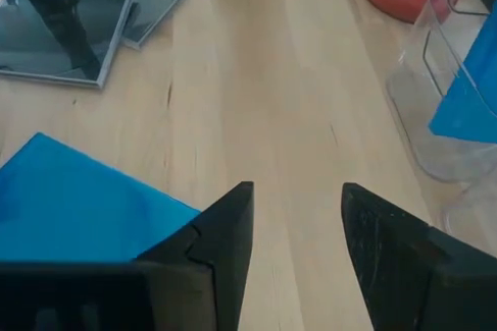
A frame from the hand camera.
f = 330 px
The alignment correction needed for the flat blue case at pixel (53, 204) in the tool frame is 17.8 cm to the left and 7.5 cm down.
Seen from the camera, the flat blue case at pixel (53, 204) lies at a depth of 25.6 cm.
